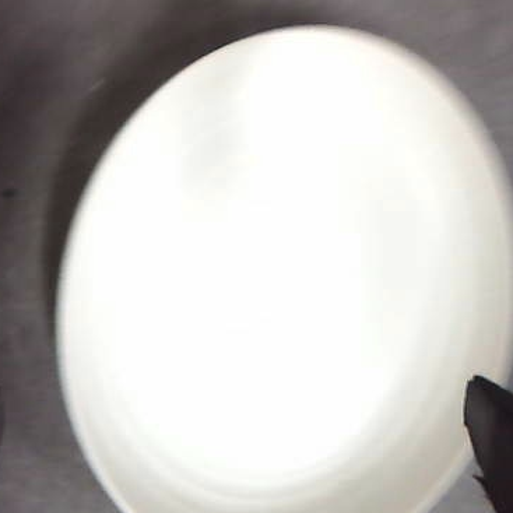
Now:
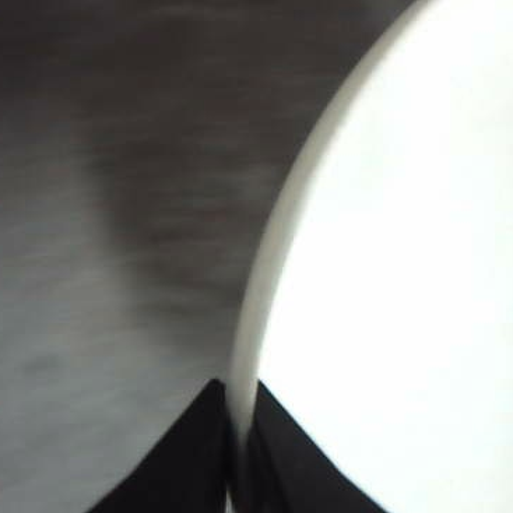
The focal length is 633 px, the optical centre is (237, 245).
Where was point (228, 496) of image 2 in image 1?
on the gripper
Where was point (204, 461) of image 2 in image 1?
on the gripper
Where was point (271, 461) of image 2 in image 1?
on the gripper
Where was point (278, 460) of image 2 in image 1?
on the gripper
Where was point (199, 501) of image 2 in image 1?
on the gripper
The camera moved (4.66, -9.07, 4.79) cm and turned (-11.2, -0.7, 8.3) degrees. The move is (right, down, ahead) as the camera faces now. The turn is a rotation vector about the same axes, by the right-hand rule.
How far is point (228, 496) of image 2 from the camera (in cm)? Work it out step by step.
Same point in image 1: it moves with the camera, so can't triangulate
Depth ≈ 11.0 cm
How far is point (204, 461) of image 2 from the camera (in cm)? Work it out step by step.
Same point in image 1: it moves with the camera, so can't triangulate
Depth ≈ 8.9 cm
